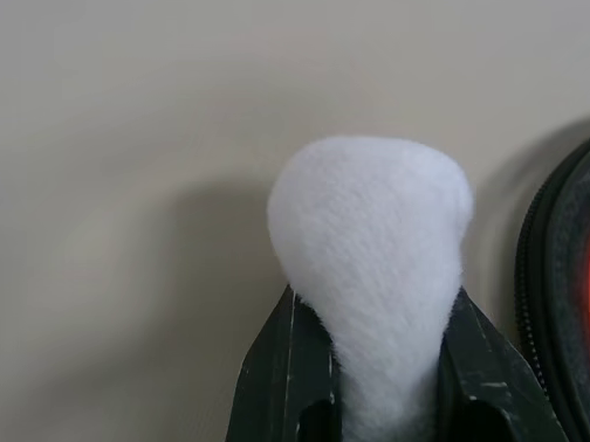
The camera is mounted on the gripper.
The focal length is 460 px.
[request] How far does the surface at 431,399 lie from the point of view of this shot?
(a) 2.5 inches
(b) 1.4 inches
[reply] (a)
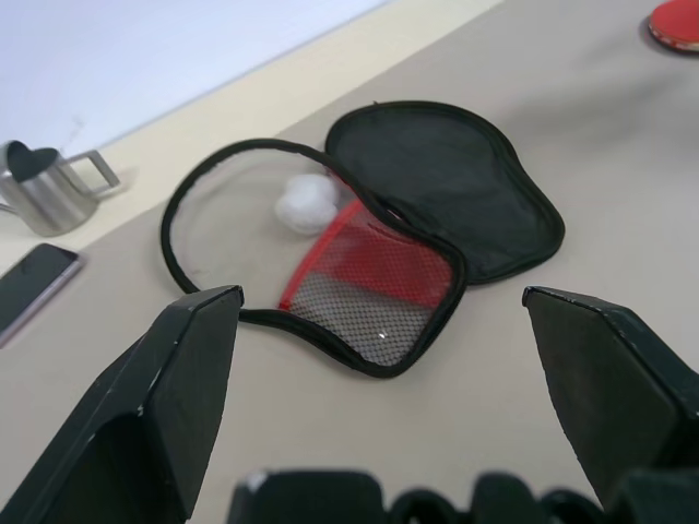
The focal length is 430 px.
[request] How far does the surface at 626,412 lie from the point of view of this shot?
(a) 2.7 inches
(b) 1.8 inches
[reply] (a)
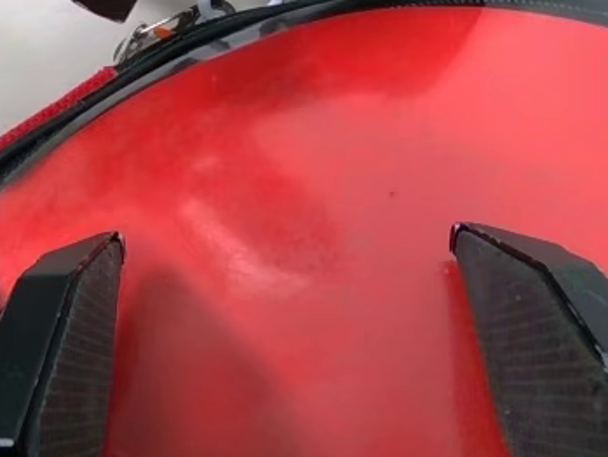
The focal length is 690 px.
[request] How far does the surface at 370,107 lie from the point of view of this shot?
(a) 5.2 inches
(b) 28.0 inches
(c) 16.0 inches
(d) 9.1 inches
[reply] (a)
